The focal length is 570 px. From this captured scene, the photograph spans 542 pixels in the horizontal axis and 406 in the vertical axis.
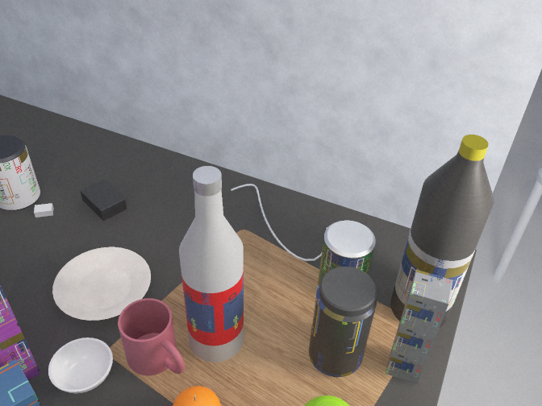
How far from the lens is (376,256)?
931 mm

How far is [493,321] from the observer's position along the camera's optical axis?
1.743m

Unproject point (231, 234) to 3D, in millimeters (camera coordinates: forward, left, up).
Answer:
(655, 46, -37)

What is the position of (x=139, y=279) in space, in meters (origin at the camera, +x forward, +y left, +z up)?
(0.868, 0.199, -0.116)

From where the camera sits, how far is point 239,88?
51.09 inches

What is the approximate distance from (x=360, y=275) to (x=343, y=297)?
0.142 feet

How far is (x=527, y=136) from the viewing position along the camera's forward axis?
249.2 cm

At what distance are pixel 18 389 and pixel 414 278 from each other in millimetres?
481

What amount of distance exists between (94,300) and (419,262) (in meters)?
0.470

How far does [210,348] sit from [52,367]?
0.201 m

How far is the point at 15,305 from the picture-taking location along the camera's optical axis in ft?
2.756

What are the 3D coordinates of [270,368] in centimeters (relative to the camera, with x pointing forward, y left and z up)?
(77.2, 0.0, -22.5)

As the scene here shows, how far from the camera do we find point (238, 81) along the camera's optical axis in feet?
4.223

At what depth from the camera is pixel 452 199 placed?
66.5 cm

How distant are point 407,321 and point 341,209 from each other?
358 mm

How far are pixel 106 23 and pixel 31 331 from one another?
2.660 feet

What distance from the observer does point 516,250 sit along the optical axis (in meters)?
1.969

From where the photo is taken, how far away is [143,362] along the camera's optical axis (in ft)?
2.421
